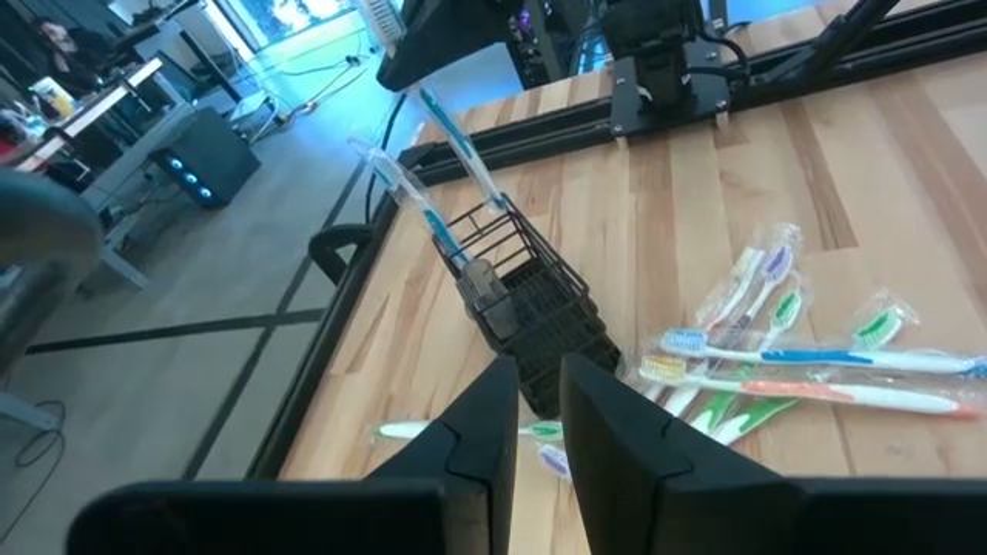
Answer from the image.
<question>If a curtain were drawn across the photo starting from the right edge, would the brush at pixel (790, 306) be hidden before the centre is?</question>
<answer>Yes.</answer>
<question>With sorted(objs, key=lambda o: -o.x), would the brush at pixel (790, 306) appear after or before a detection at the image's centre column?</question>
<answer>Before.</answer>
